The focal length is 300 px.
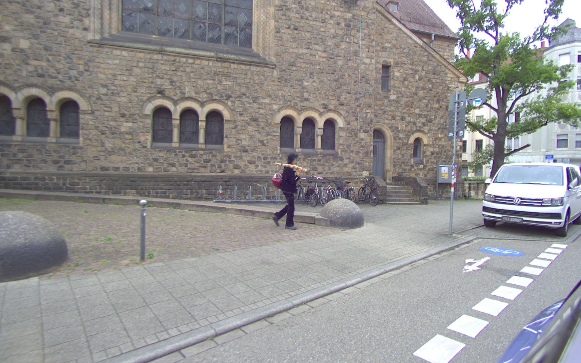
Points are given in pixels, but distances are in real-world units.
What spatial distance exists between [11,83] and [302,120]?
36.1 feet

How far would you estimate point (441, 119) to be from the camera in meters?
17.3

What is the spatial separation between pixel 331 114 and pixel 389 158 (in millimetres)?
4439

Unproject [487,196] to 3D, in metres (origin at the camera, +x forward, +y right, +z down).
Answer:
(8.94, 5.74, 0.43)

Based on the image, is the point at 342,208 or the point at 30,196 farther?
the point at 30,196

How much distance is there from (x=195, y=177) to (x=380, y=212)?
7.32 m

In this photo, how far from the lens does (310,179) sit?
39.8 ft

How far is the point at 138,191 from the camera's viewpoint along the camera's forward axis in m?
11.8

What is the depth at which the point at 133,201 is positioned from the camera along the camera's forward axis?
9.52 metres

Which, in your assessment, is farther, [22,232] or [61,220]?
[61,220]

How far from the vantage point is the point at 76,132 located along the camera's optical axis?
11.6 meters

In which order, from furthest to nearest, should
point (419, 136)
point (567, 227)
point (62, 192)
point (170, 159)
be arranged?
point (419, 136), point (170, 159), point (62, 192), point (567, 227)

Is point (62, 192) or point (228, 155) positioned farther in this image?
point (228, 155)

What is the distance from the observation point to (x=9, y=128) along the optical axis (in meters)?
11.0

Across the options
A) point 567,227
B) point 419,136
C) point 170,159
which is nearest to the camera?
point 567,227

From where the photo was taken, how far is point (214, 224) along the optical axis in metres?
7.61

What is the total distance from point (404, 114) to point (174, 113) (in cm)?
1164

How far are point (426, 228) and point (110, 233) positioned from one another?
7.67 m

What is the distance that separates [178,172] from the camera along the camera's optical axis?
12.3m

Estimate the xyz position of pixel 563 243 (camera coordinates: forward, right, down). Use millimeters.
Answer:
(6986, 6196, 1347)

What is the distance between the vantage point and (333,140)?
14661mm

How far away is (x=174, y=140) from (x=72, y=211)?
16.5ft

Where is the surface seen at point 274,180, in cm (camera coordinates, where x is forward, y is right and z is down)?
(762, -39, -3)
